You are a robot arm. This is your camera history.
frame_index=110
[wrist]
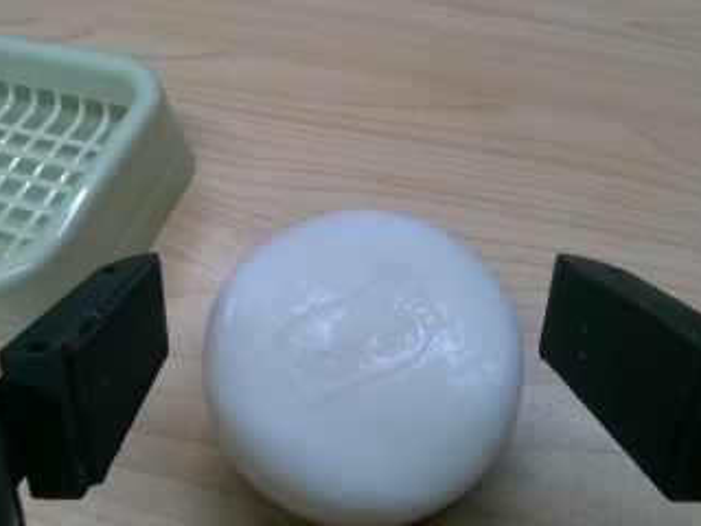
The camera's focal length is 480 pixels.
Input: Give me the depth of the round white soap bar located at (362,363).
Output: 9.0 cm
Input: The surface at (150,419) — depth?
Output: 12.0 cm
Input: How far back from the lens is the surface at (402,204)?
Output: 15.4 cm
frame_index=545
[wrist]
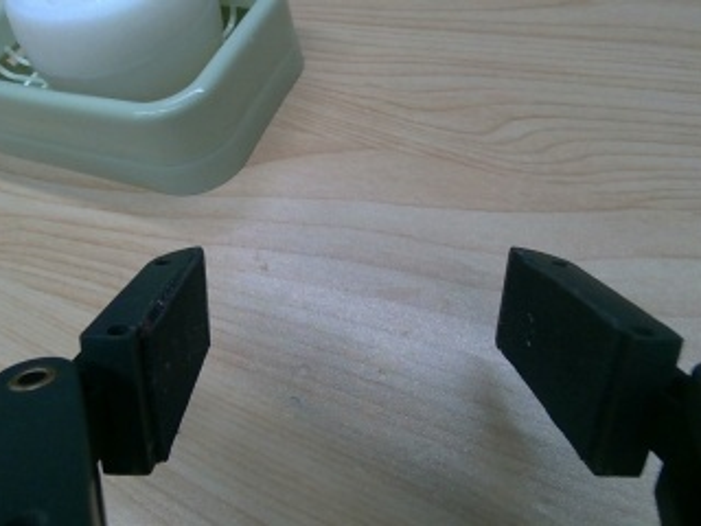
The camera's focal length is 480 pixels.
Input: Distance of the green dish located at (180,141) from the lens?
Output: 14.1 cm
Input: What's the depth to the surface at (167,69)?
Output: 14.6 cm
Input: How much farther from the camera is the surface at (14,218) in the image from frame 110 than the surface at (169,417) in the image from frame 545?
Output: 5.9 cm
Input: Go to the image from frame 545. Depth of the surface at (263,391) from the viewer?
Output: 12.2 cm
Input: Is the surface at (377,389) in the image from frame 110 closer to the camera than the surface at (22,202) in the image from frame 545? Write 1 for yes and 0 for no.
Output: 1
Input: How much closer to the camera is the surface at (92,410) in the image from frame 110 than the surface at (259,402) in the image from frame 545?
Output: 5.6 cm
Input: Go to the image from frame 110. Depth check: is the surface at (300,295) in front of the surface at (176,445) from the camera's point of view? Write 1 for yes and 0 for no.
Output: 1
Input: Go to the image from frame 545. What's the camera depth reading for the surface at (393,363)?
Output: 12.3 cm
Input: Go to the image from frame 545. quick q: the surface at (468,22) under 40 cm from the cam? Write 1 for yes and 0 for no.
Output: 1
